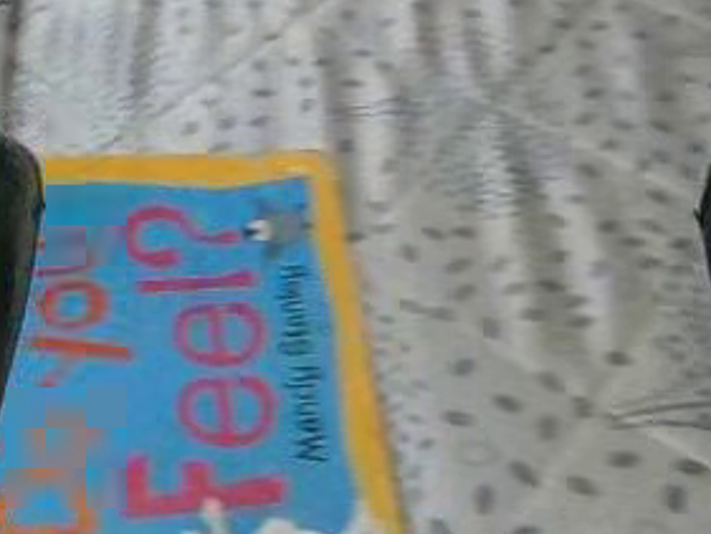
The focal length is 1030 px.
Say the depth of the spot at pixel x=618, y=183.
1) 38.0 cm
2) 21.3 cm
1
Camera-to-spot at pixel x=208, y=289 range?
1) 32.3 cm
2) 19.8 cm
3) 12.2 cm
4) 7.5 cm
1
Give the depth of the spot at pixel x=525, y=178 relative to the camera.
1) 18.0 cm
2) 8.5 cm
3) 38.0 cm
3
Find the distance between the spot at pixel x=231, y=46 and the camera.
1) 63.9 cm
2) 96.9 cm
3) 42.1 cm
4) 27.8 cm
3
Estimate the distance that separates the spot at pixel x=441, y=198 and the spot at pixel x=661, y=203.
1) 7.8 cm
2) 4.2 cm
1
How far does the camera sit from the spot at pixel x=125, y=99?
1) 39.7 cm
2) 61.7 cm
1
